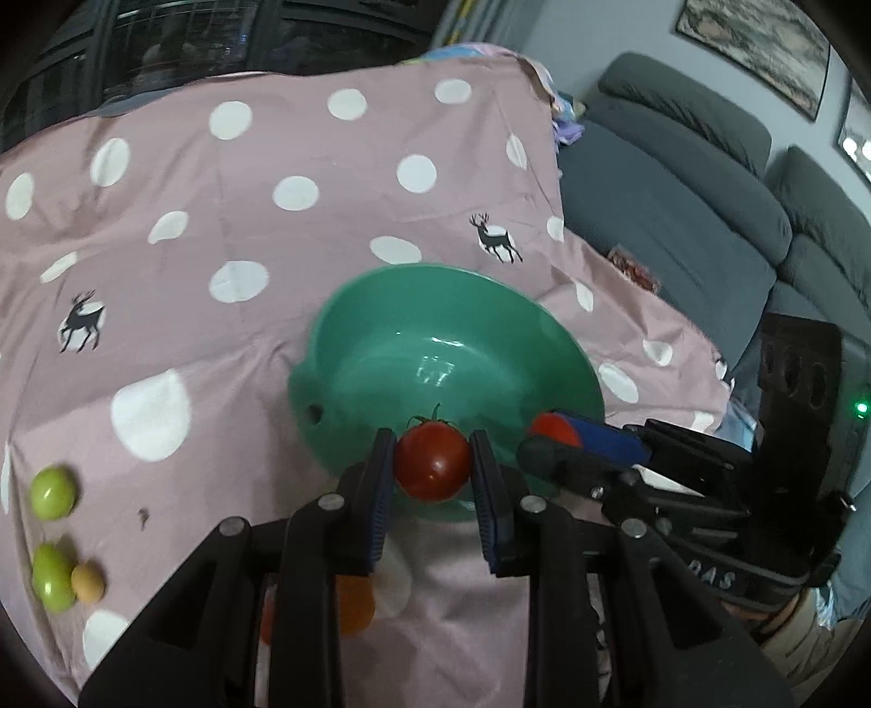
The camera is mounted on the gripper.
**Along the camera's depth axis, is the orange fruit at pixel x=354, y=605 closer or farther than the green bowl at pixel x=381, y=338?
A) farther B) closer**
B

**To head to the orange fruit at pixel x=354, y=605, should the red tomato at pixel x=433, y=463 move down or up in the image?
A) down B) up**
A

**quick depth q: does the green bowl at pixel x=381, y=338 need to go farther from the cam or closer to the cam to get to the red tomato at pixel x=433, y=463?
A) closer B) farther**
A

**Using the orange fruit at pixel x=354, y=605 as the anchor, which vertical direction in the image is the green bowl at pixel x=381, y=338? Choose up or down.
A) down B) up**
B

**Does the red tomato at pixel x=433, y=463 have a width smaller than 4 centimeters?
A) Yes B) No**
A

